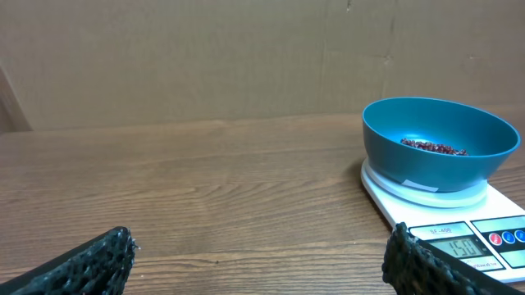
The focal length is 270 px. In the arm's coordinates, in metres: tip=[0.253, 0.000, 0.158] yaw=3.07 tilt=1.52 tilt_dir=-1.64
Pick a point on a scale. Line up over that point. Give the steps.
Scale: at (459, 233)
Spot straight below the gripper: below the picture
Error right in the picture ≈ 0.205 m
Error up in the picture ≈ 0.134 m
Picture right, in the arm's axes = (cos(yaw), sin(yaw)) = (cos(3.07), sin(3.07)) = (-0.997, 0.072)
Picture up, in the arm's axes = (-sin(yaw), cos(yaw)) = (-0.072, -0.997)
Move = error right × picture right + error up × picture up = 0.205 × (-0.997, 0.072) + 0.134 × (-0.072, -0.997) = (-0.214, -0.119) m
New position = tip + move = (0.253, 0.000) + (-0.214, -0.119) = (0.039, -0.119) m
Length of the move = √((-0.214)² + (-0.119)²) = 0.245 m
Lined up already (within 0.02 m)? 0.245 ≥ 0.02, so no
